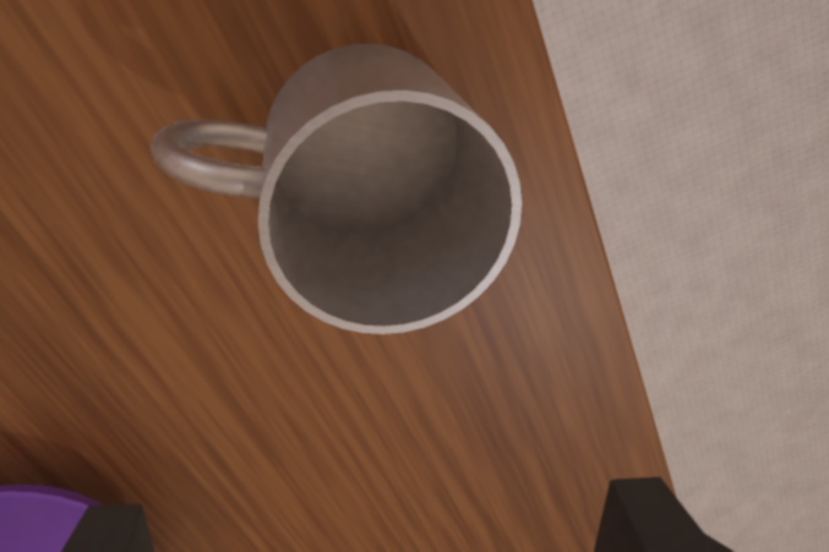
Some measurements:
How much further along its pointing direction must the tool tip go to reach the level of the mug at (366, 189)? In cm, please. 17.1 cm
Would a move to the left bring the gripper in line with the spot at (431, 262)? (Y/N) N
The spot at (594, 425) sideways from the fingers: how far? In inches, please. right by 5.2 in
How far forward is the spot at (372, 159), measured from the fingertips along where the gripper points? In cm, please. 17.1 cm
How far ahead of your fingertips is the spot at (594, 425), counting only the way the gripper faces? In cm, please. 18.1 cm
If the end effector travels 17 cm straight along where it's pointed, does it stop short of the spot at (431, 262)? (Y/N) N
